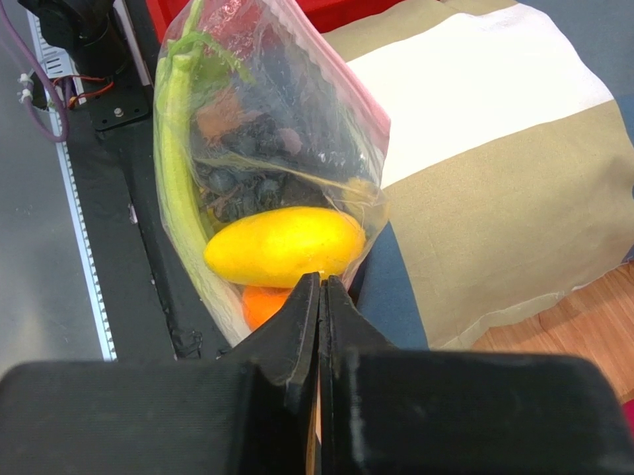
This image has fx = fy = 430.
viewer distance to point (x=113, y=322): 43.3 cm
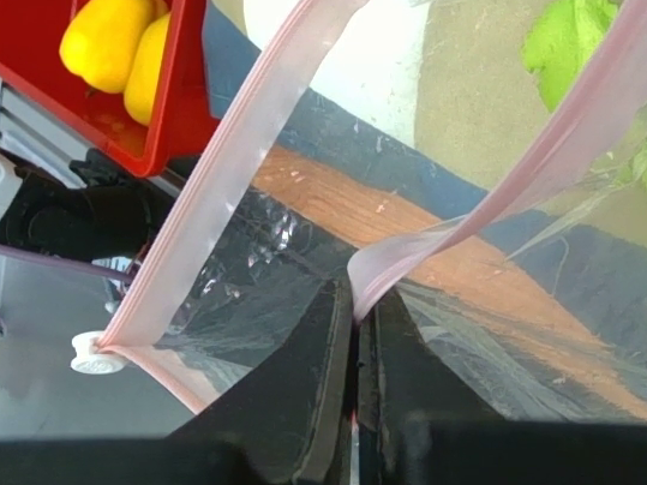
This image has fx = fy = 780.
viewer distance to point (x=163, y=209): 66.8 cm
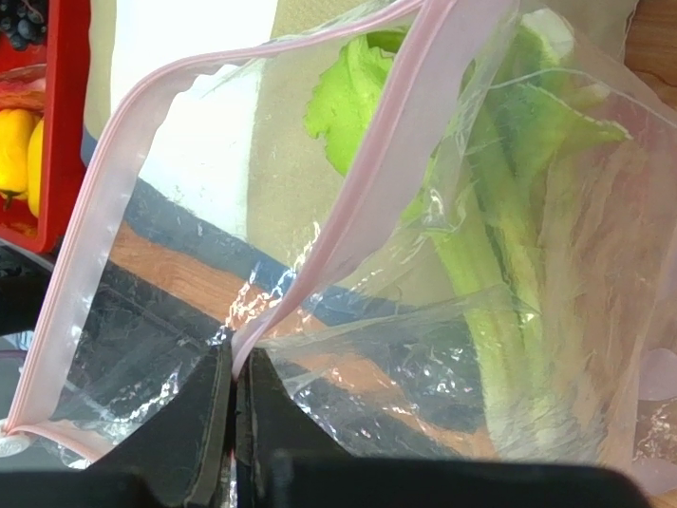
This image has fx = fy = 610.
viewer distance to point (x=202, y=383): 11.2 cm
